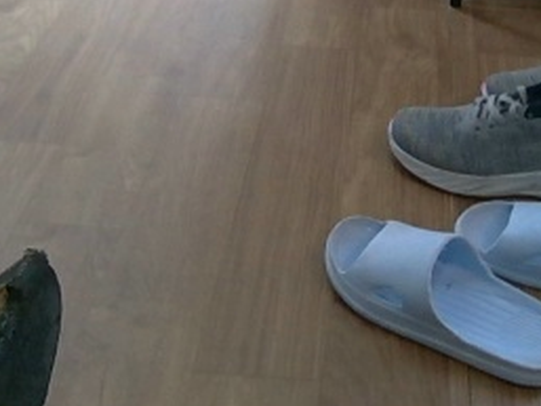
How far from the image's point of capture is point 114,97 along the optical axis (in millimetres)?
994

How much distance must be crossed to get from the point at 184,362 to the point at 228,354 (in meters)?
0.036

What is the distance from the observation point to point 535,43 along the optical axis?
1059 millimetres

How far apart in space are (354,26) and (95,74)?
345mm

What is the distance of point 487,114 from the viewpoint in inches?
33.24

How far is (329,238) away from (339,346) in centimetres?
10.7

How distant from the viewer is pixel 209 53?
1.066 metres

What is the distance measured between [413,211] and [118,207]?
0.290m

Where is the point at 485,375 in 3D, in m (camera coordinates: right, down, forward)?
(0.173, 0.138, 0.686)

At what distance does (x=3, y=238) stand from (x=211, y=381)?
261mm

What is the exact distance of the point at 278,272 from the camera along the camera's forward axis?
77.2 centimetres

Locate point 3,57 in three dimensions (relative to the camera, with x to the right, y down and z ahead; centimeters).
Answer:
(-33.9, -18.6, 107.2)

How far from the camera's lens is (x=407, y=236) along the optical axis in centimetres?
72.6

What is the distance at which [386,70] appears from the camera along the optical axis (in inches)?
40.16

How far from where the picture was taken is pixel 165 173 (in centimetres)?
88.3

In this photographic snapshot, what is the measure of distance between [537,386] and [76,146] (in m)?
0.532

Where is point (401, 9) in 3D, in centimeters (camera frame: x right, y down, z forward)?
(18.2, -27.0, 114.3)

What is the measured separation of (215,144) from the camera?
0.919 metres
